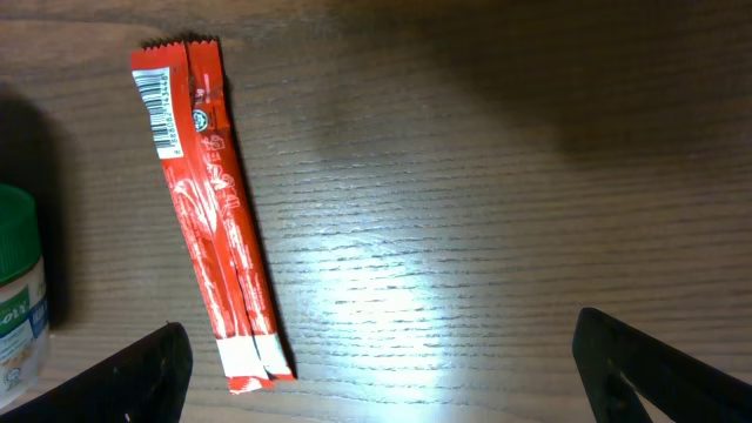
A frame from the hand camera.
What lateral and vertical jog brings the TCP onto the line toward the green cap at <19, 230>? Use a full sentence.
Depth aside, aligning with the green cap at <19, 230> needs a move of 14.2 cm left and 0.1 cm up.
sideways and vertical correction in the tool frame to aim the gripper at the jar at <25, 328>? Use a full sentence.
The in-plane displacement from the gripper axis to the jar at <25, 328> amounts to 14.6 cm left and 4.0 cm down.
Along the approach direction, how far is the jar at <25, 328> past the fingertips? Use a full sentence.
In the gripper's forward direction, the gap from the tips to the jar at <25, 328> measures 5.1 cm.
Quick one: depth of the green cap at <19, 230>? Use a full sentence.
The z-distance from the camera to the green cap at <19, 230> is 15.1 cm.
